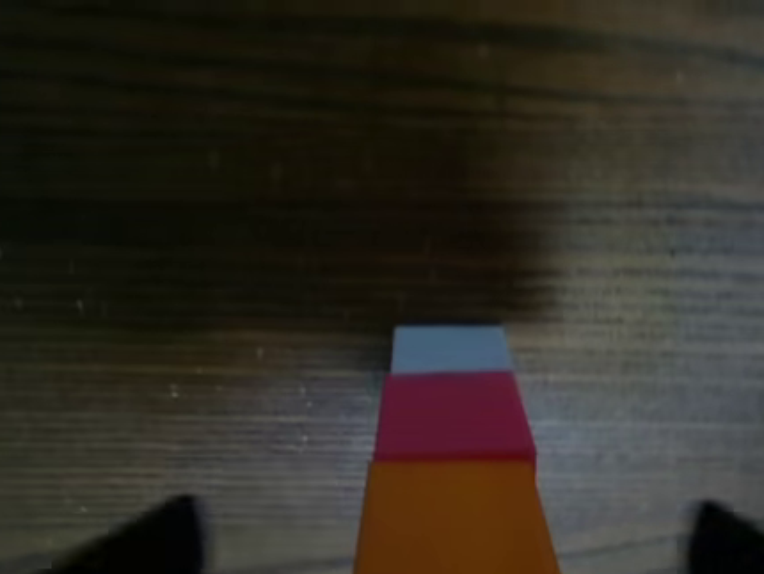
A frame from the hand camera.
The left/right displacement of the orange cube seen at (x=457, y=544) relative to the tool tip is three millimetres to the right.
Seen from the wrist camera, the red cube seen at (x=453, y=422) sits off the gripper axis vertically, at fifteen millimetres up.
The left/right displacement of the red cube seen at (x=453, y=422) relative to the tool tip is two millimetres to the right.
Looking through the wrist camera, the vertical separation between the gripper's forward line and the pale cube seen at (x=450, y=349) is thirteen millimetres up.
